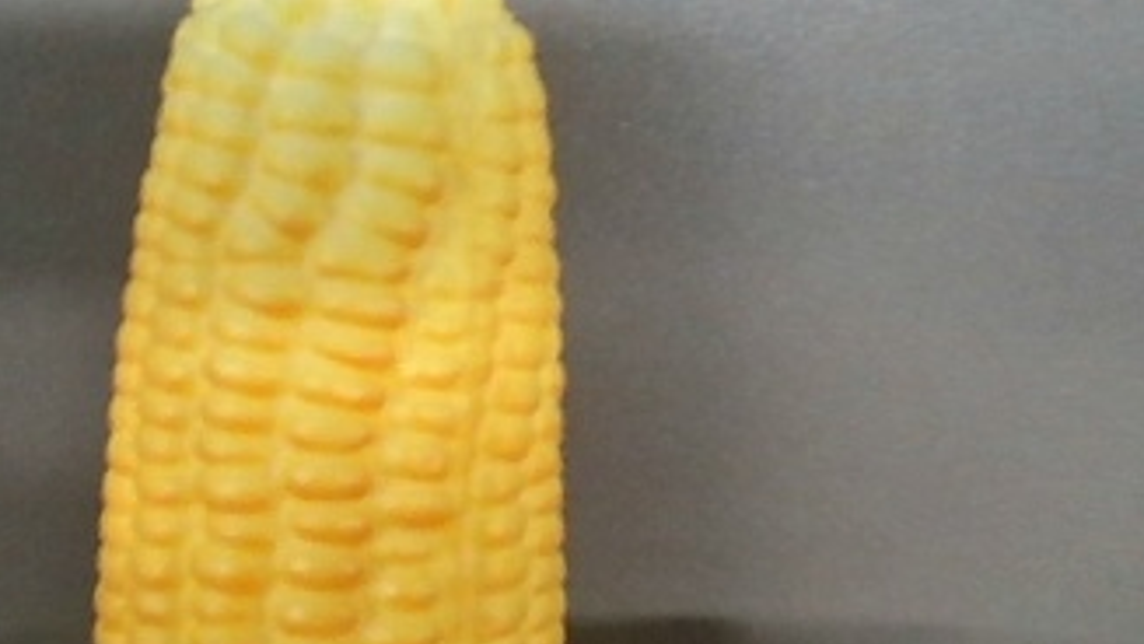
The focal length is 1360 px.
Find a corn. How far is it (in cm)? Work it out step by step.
Position in the image: (341, 470)
Edge pixels: (117, 367), (561, 367)
Size in pixels = 561 - 117 = 444 px
Physical size ≈ 4.2 cm
Distance = focal length * physical size / size in pixels = 1360 * 4.2 / 444 = 12.9 cm
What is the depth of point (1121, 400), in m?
0.16
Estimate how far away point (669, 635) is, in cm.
16.3
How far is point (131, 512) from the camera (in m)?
0.12
